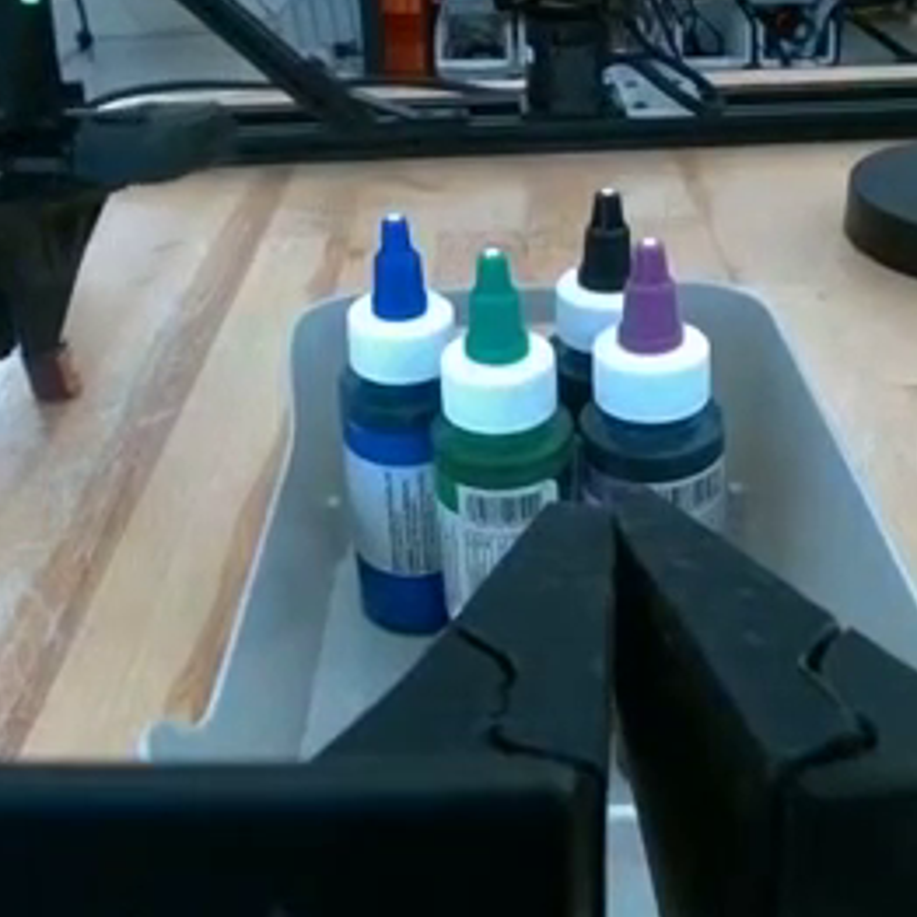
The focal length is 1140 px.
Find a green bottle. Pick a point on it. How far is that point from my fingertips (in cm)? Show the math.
Where the fingertips would meet: at (607, 525), depth ≈ 10.9 cm
Green bottle: at (502, 428), depth ≈ 25.9 cm
Ahead = object depth - fingertip depth = 25.9 - 10.9 = 15.0 cm
Right of the fingertips ≈ -0.9 cm
Down from the fingertips ≈ 0.3 cm
Straight-line distance = √(ahead² + right² + down²) = √(15.0² + (-0.9)² + 0.3²) = 15.0 cm
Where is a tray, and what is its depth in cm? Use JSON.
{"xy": [316, 663], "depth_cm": 30.8}
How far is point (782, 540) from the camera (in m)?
0.291
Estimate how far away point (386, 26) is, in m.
2.567
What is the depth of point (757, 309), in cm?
31.7
